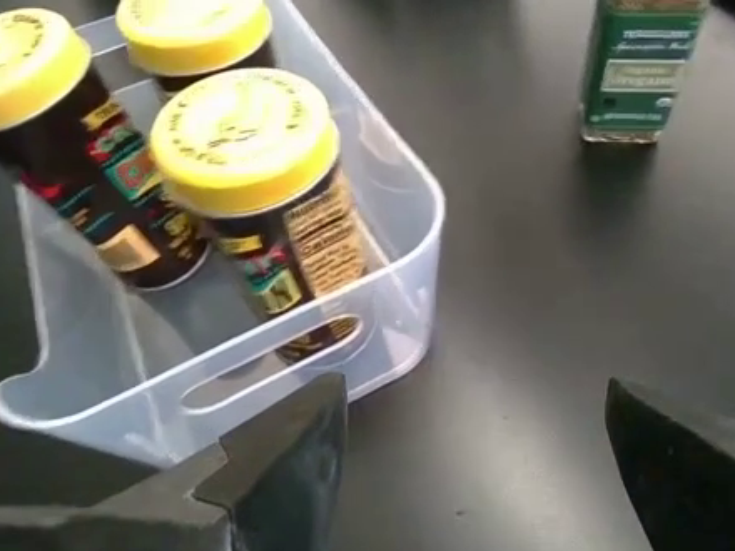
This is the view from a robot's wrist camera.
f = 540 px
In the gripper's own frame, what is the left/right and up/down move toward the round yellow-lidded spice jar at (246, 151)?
0.059 meters left, 0.043 meters up

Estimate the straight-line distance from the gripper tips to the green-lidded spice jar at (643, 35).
0.214 meters

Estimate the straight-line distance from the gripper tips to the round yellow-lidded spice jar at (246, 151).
0.090 meters

